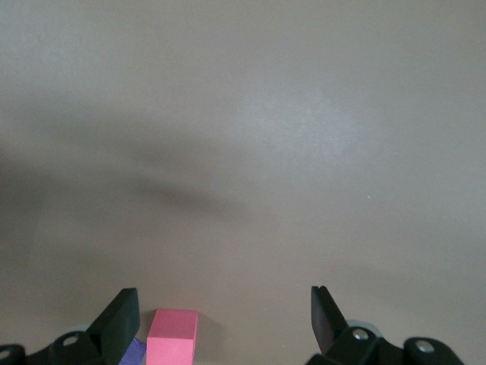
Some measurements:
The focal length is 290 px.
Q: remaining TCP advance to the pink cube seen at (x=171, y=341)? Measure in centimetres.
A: 18.9 cm
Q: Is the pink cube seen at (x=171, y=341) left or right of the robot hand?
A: left
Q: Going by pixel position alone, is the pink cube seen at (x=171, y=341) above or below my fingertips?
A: below
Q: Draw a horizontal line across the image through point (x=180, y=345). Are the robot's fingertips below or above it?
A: above
